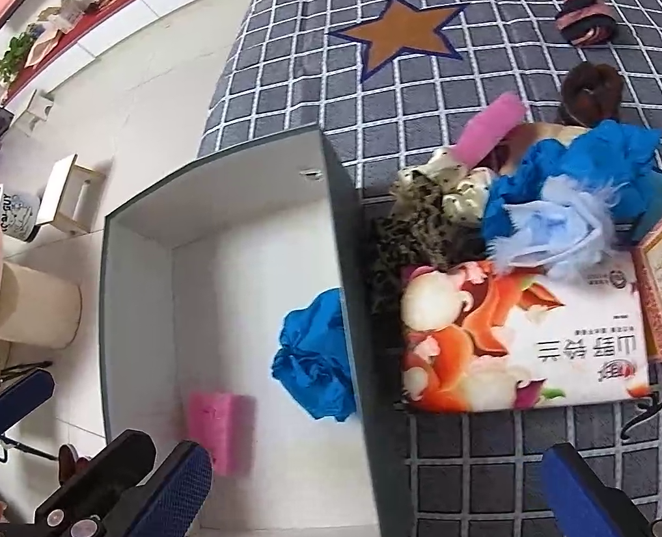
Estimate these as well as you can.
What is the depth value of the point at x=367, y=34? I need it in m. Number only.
0.399
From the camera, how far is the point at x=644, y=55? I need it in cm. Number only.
28.0
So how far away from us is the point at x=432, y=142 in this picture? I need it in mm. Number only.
332
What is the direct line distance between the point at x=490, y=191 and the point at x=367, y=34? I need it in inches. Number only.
10.6
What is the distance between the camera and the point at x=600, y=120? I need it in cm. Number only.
22.7
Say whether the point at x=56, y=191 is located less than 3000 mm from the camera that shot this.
Yes
